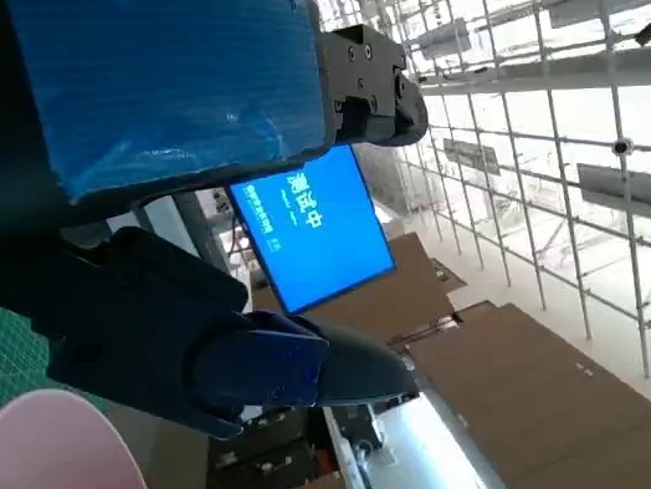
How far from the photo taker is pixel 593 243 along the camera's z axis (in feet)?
11.191

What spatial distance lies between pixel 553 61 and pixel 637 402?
2150 mm

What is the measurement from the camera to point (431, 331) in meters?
3.775

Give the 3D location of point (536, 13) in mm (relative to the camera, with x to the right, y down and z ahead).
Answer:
(1399, -1535, 3188)

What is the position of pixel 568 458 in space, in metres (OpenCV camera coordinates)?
(1.187, 1.044, 2.335)

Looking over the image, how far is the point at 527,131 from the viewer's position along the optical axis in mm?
3765

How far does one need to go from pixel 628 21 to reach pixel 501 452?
2384mm

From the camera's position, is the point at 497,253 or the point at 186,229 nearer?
the point at 186,229

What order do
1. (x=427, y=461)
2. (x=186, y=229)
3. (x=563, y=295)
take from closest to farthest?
(x=186, y=229) → (x=427, y=461) → (x=563, y=295)

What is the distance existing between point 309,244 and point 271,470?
80.53 inches

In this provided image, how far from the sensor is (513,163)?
4023mm

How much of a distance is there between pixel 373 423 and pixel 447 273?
191.2 centimetres

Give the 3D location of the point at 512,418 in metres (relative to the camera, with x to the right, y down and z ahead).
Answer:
(1.044, 0.971, 2.683)

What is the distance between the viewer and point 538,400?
2.750 meters

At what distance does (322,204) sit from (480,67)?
125.97 inches

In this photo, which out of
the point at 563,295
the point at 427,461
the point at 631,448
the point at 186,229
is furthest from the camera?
the point at 563,295

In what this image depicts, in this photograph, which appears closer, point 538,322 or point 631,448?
point 631,448

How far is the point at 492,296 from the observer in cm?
412.0

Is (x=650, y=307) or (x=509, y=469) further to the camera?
(x=650, y=307)

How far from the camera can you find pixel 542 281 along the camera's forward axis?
396.8cm

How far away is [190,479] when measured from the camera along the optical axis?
8.803 ft

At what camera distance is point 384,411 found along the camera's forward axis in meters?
3.443

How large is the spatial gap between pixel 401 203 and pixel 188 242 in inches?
182.35
